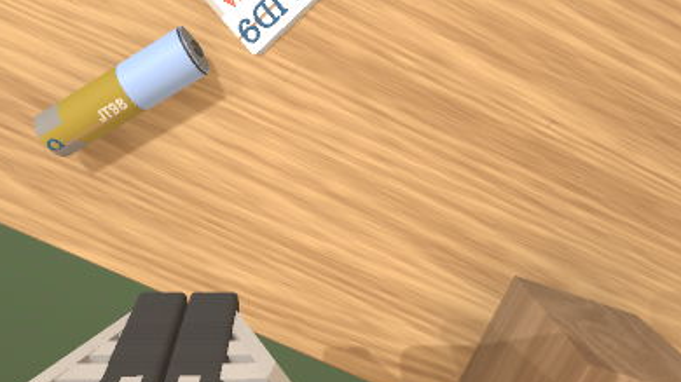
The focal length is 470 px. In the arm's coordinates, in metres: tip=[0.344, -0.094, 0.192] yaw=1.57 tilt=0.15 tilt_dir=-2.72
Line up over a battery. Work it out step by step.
Battery: at (123, 93)
Spot straight below the gripper: (258, 173)
Offset right in the picture ≈ -0.044 m
Offset up in the picture ≈ 0.033 m
Picture right, in the arm's axes = (cos(yaw), sin(yaw)) = (cos(1.57), sin(1.57)) = (0.001, 1.000)
Picture up, in the arm's axes = (-sin(yaw), cos(yaw)) = (-1.000, 0.001)
Move = offset right · picture right + offset up · picture up = -0.044 · (0.001, 1.000) + 0.033 · (-1.000, 0.001) = (-0.033, -0.044) m
Goal = tip + move = (0.344, -0.094) + (-0.033, -0.044) = (0.311, -0.138) m
Length of the move = √((-0.033)² + (-0.044)²) = 0.055 m
Already lined up (within 0.02 m)? 0.055 ≥ 0.02, so no
